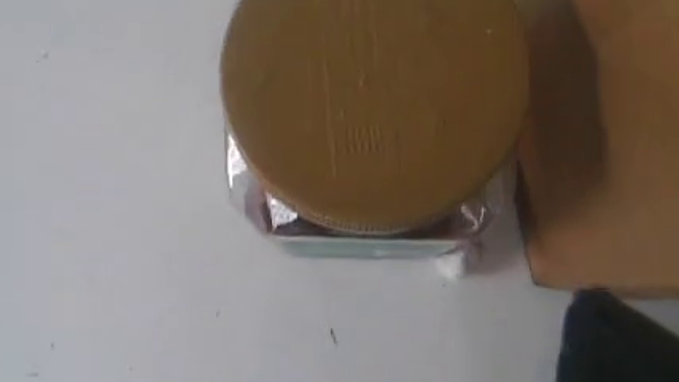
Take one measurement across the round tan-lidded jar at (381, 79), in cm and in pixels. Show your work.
Real size ≈ 9.2 cm
Edges: (221, 79), (527, 79)
Size in pixels = 527 − 221 = 306 px
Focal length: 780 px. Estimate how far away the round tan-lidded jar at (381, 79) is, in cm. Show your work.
Depth = focal length × real size / size in pixels = 780 × 9.2 / 306 = 23.5 cm
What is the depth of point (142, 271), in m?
0.390
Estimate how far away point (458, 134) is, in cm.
23.3
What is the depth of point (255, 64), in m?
0.245
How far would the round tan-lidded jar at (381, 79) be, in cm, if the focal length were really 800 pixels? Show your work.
Depth = focal length × real size / size in pixels = 800 × 9.2 / 306 = 24.1 cm
